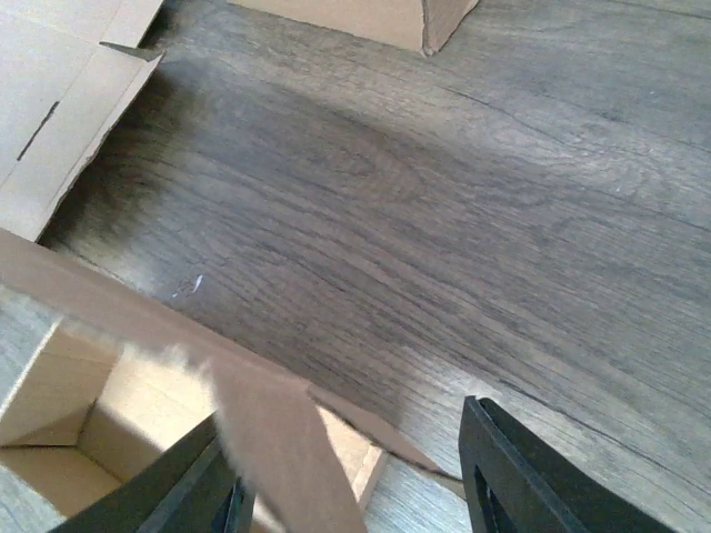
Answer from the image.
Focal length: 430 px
Determine the distance from the spot at <443, 228> to the spot at <221, 18>. In meters, please.
Answer: 0.254
camera to the spot at <322, 288> distance pls
In meters, please.
Answer: 0.253
If I'm looking through this camera, how far away is the spot at <409, 361>, in meters?
Answer: 0.229
Tell me the distance from the camera to the spot at <221, 18>. In meters, please.
Answer: 0.342
Let me check the distance from the spot at <444, 61> to the spot at <249, 225>. In meters, please.
Answer: 0.163
